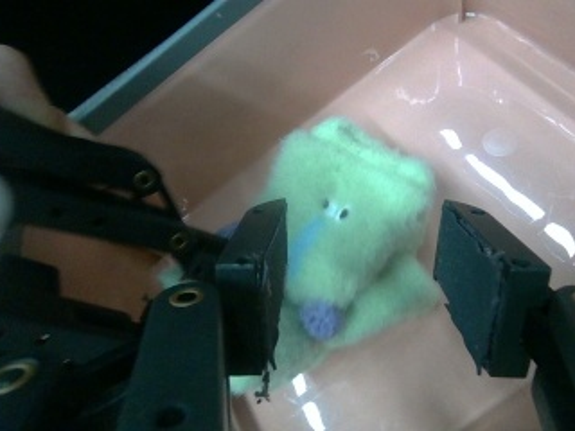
Find the distance between point <437, 56> and the camera. Answer in a sentence. -> The camera is separated from point <437, 56> by 0.214 m.
Can you tell me which is farther away, point <338, 200> or point <356, 99>? Answer in a sentence. -> Of point <338, 200> and point <356, 99>, the one sitting further away is point <356, 99>.
Estimate the distance between the camera and point <570, 151>. Answer in a sentence. -> The z-distance from the camera to point <570, 151> is 0.168 m.
Could you estimate how far point <9, 388> is from the camera? Answer in a sentence. -> The camera sees point <9, 388> at a depth of 0.055 m.
